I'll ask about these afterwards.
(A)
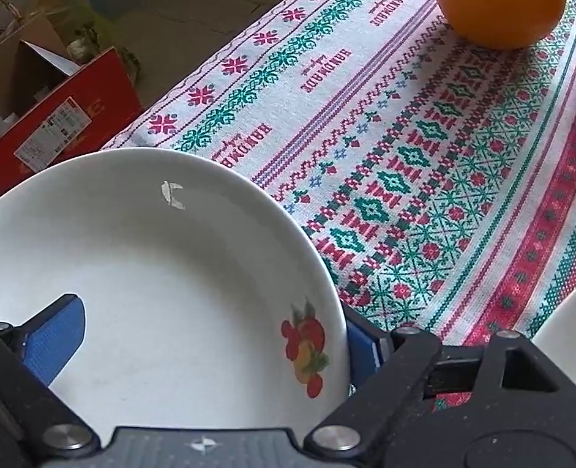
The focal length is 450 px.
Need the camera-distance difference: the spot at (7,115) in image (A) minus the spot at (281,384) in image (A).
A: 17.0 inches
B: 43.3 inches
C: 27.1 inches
C: 27.1 inches

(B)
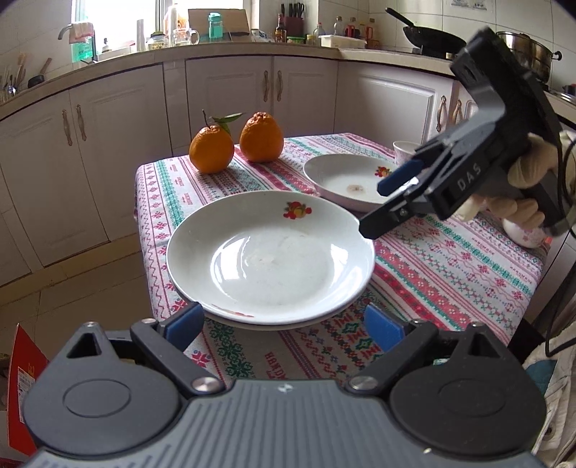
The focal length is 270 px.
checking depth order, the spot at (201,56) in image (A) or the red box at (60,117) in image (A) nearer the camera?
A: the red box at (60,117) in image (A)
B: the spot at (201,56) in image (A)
A: the red box at (60,117) in image (A)

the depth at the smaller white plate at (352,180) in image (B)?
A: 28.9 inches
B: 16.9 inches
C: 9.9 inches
B: 16.9 inches

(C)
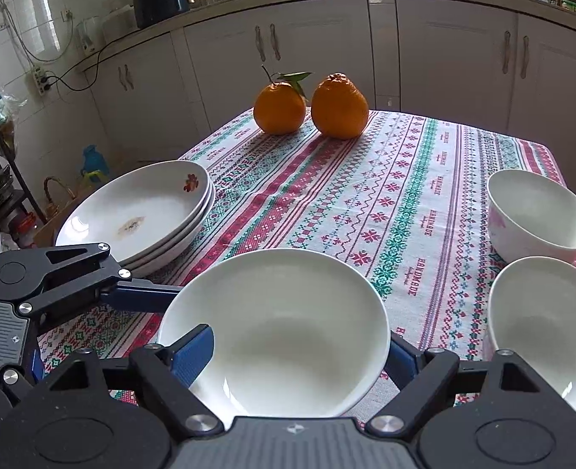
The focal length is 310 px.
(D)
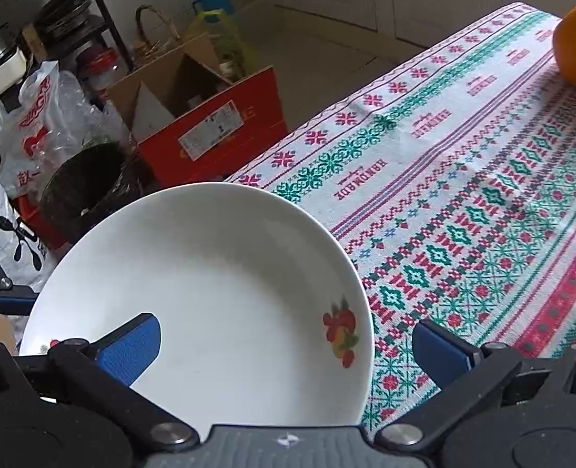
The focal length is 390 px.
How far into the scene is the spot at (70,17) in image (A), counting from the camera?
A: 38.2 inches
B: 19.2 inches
A: 38.2 inches

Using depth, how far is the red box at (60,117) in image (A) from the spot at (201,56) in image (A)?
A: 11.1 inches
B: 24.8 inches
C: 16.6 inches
B: 24.8 inches

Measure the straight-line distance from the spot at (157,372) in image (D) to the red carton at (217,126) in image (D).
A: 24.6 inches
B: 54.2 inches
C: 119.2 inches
A: 24.6 inches

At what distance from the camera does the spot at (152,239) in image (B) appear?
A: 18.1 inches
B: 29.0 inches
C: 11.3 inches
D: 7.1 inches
C: 11.3 inches

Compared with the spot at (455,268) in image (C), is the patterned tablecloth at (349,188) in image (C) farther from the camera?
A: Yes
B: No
A: Yes

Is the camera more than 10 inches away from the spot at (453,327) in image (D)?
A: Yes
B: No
B: No

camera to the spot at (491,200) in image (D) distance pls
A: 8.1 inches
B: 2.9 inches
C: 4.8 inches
A: 8.1 inches

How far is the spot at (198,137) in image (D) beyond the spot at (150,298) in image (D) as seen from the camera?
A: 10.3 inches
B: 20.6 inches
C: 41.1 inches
B: 20.6 inches

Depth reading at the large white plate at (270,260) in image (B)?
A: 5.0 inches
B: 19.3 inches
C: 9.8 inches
C: 9.8 inches

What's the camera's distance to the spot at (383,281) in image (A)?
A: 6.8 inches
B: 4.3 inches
A: 6.8 inches

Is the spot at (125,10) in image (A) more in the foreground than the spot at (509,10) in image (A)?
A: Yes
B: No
B: No

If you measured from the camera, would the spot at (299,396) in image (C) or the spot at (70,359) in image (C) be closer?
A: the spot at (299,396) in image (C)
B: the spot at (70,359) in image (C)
B: the spot at (70,359) in image (C)

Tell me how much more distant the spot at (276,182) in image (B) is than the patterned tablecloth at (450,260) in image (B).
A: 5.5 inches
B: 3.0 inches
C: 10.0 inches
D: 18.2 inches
A: 5.5 inches

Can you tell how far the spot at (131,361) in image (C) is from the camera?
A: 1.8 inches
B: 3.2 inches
B: 3.2 inches

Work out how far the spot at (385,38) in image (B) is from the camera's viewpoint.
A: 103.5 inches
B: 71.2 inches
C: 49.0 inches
C: 49.0 inches

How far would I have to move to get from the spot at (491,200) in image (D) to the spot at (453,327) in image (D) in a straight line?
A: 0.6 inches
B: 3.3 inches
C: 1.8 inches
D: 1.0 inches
B: 3.3 inches

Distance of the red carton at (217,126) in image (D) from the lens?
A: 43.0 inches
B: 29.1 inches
B: 29.1 inches

